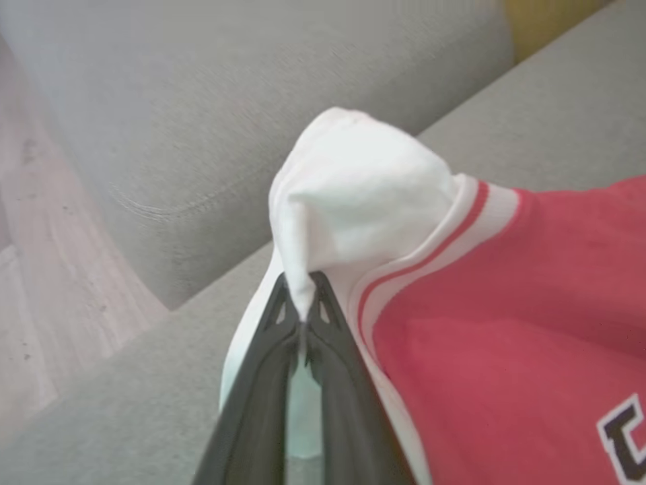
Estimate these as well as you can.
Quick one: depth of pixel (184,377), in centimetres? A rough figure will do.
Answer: 17 centimetres
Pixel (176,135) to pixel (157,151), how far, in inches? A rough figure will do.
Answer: 1 inch
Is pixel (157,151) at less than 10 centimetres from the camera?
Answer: No
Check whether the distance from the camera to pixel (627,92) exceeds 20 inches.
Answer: No
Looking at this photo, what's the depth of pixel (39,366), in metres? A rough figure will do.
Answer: 0.56 metres
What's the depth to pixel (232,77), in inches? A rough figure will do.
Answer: 14 inches
